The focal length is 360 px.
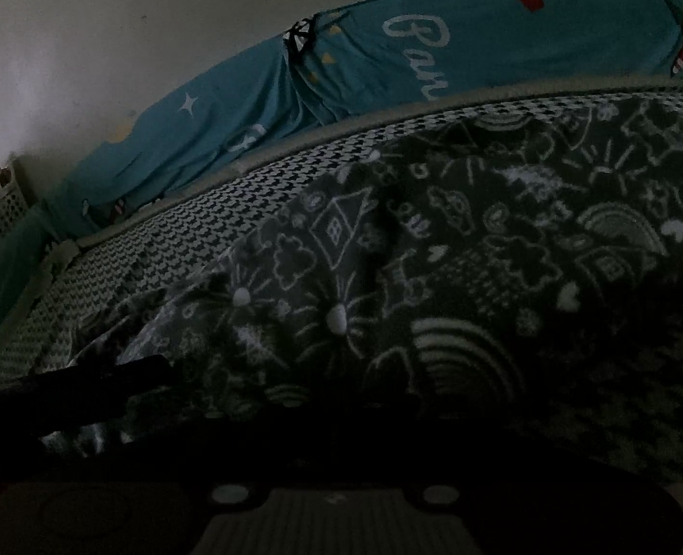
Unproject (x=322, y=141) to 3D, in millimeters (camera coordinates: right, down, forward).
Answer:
(-25, -184, 458)

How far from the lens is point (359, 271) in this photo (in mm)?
171

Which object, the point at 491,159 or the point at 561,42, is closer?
the point at 491,159

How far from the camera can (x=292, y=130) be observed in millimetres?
474

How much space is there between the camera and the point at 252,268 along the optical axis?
22.1 centimetres

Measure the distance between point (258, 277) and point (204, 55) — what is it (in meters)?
0.519

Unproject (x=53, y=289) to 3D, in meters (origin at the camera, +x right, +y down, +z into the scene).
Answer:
(-0.568, 0.012, 0.537)

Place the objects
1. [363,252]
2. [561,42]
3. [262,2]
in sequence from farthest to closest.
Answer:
[262,2], [561,42], [363,252]

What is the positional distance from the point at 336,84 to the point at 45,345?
0.558 meters

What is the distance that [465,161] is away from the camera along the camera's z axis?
7.69 inches

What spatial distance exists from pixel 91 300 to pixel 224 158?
28.9cm

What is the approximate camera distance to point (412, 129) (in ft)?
1.245

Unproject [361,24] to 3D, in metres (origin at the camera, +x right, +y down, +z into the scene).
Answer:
(0.029, -0.347, 0.399)

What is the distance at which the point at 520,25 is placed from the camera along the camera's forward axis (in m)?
0.357

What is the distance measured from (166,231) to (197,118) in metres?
0.192

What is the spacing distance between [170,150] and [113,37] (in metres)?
0.293

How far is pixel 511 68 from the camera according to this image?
1.264 feet

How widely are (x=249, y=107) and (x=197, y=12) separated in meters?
0.233

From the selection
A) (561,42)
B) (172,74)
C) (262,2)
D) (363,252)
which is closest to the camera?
(363,252)

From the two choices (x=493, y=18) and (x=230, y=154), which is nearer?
(x=493, y=18)

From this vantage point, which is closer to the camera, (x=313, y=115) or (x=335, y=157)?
(x=335, y=157)

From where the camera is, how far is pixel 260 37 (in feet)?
1.586

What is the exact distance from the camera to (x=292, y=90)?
449 millimetres
